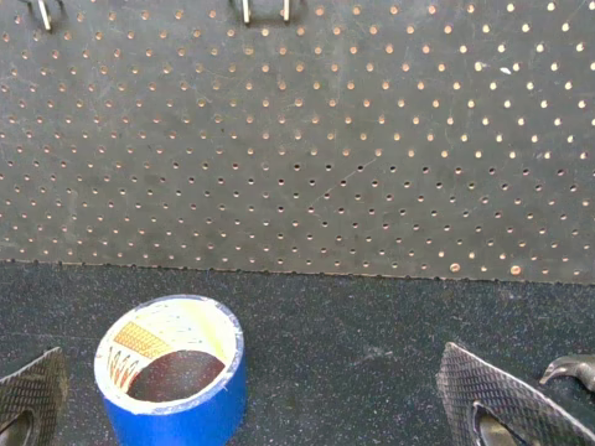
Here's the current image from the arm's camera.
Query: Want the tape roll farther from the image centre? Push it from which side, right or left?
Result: right
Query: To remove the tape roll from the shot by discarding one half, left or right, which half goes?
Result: left
